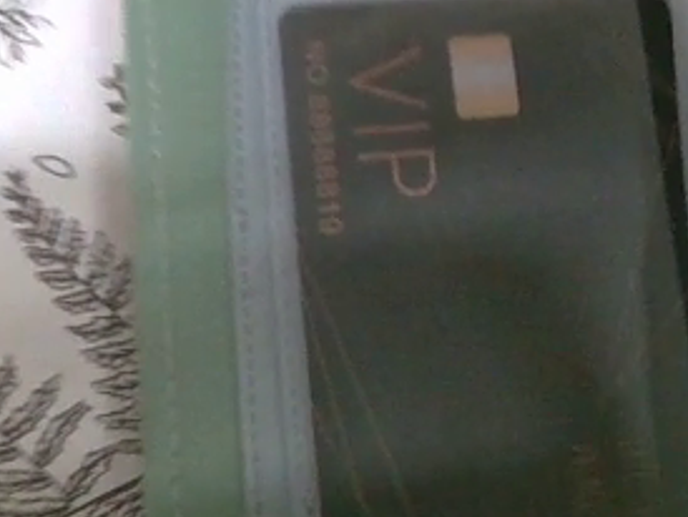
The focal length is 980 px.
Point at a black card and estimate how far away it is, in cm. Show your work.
Position in the image: (483, 149)
Opposite edges: (309, 365), (681, 327)
Size in pixels = sqrt((681 - 309)**2 + (365 - 327)**2) = 374 px
Real size ~ 4.7 cm
Depth = focal length * real size / size in pixels = 980 * 4.7 / 374 = 12.3 cm
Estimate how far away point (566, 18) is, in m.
0.132
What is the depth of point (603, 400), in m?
0.121
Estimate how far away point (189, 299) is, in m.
0.119
